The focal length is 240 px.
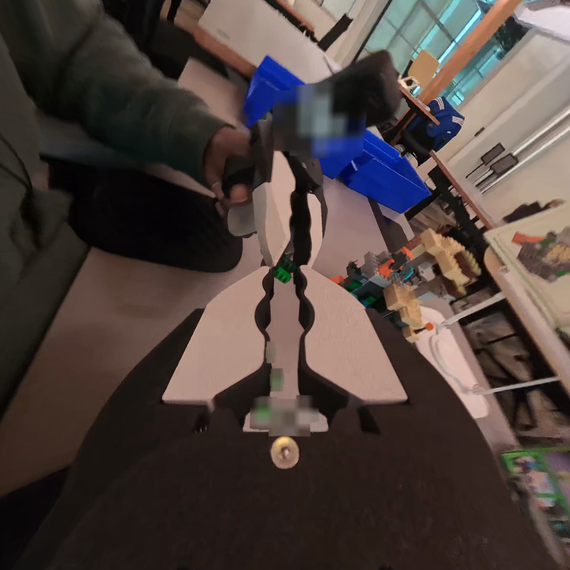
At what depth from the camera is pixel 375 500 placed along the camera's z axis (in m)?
0.04

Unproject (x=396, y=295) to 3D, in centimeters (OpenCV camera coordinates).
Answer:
(14.8, 1.4, 31.7)

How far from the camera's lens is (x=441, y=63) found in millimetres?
4639

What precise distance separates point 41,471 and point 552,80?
6060mm

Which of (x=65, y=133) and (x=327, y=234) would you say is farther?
(x=327, y=234)

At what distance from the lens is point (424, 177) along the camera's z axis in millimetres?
4960

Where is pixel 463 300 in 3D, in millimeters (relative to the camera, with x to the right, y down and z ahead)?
(2001, 175, 2680)

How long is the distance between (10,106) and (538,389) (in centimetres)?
260.2

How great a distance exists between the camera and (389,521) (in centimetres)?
4.1

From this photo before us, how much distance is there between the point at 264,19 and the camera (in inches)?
41.37

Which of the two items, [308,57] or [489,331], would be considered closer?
[308,57]

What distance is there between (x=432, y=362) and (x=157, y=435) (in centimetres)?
52.1

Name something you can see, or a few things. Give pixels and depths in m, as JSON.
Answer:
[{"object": "brick-built model", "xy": [401, 286], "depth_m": 0.338}]

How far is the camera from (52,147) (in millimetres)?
256

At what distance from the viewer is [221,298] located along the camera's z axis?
0.330ft

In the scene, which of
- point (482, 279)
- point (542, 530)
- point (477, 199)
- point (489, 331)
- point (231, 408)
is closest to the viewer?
point (231, 408)

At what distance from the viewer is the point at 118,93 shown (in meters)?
0.23

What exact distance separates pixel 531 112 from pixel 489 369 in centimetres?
435.2
